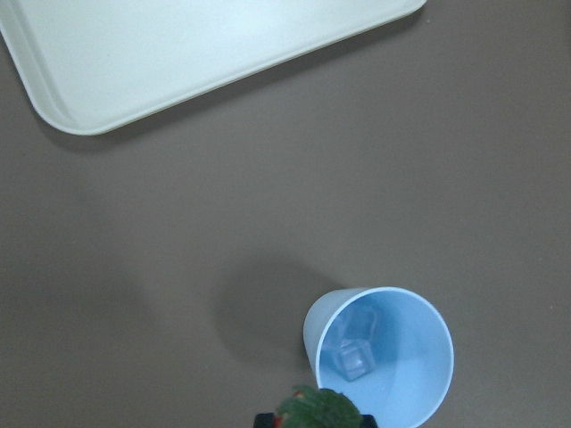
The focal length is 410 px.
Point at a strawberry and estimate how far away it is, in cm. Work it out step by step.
Position in the image: (317, 410)
Edges: (278, 407), (356, 407)
Apparent size = 356 - 278 = 78 px
True size ~ 2.7 cm
Depth = focal length * true size / apparent size = 410 * 2.7 / 78 = 14.2 cm
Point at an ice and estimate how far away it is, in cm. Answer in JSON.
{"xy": [352, 357], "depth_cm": 28.3}
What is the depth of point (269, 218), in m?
0.297
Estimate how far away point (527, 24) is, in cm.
34.6
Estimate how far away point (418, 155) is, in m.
0.320
